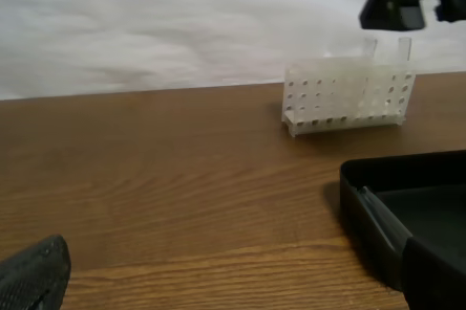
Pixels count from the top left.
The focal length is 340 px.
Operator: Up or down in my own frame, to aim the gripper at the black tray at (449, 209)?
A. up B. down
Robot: B.
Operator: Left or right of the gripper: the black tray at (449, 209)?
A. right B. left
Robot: A.
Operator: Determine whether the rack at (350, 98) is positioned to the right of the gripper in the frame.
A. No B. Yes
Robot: B.
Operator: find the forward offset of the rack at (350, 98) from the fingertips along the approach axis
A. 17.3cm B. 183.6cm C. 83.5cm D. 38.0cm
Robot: D.
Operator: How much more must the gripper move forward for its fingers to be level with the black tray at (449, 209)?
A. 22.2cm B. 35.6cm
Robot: A.
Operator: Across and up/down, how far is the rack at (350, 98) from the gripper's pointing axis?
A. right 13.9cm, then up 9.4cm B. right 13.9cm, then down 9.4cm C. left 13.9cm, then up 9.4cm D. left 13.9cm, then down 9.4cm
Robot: B.
